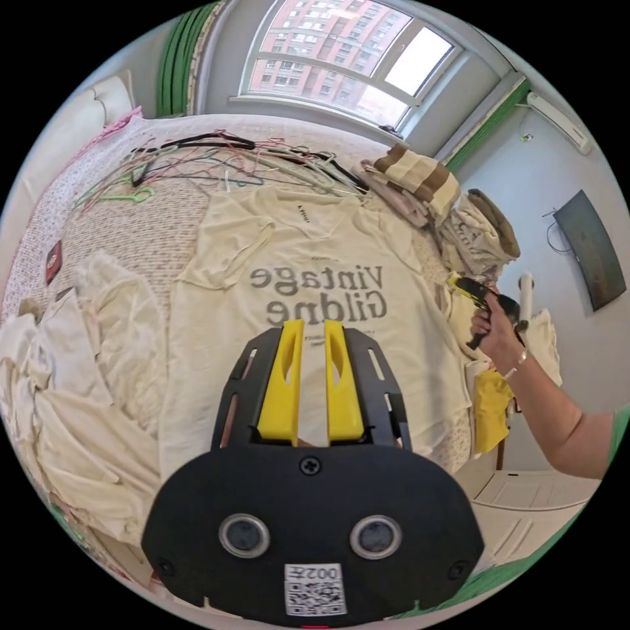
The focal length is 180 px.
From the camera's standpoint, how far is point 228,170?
0.447 m

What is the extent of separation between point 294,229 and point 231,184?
27.2 centimetres

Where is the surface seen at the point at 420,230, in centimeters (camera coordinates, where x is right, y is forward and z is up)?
(44.0, 66.7, 39.0)

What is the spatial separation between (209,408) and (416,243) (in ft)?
2.601

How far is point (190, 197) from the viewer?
37.8 cm

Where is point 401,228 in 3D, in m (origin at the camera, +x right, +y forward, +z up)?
(0.291, 0.565, 0.324)

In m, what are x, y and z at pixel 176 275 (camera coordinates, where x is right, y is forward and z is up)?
(-0.301, 0.318, 0.097)

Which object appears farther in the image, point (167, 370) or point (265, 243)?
point (265, 243)

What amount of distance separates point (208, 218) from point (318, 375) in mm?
455

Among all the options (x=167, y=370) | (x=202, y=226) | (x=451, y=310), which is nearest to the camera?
(x=167, y=370)

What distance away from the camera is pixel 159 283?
0.298 m

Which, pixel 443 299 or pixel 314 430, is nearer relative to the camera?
pixel 314 430

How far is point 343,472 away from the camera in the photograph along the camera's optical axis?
0.044m

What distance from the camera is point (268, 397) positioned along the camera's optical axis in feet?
0.238

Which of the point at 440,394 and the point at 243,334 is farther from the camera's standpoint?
the point at 440,394

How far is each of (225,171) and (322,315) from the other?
0.574 metres

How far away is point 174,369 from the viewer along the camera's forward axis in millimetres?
254

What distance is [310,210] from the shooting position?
48.0 cm

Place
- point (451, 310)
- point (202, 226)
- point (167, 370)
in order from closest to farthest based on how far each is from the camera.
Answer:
point (167, 370) < point (202, 226) < point (451, 310)

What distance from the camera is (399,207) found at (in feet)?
1.985

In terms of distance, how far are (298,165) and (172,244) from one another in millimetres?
523

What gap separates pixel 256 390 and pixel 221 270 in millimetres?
359

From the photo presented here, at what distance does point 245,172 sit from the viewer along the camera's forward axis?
1.526 feet
